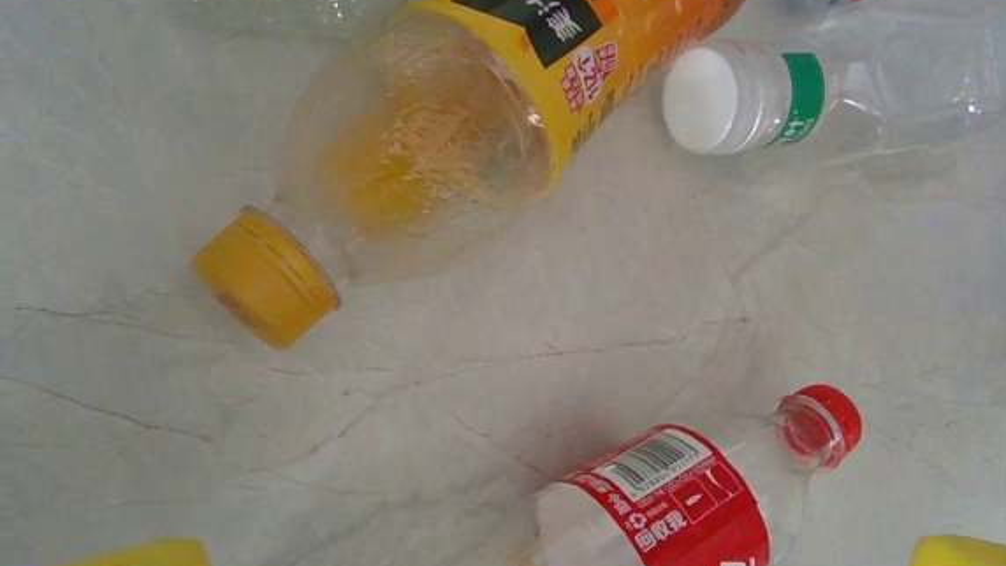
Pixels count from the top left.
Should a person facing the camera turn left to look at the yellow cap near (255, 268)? no
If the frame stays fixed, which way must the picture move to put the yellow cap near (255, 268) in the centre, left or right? right
